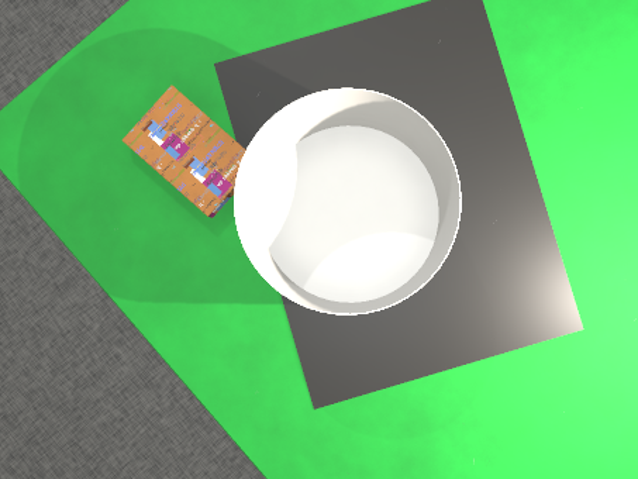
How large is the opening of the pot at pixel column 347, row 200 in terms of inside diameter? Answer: 22.0 centimetres.
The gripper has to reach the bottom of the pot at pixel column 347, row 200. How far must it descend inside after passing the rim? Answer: 11.8 centimetres.
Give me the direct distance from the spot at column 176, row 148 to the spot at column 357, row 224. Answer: 22.9 centimetres.
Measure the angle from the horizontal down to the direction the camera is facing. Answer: 84 deg.
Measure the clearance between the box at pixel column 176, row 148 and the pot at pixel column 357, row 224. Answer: 1.5 centimetres.
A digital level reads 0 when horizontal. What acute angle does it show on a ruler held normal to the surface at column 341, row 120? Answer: 5 deg.
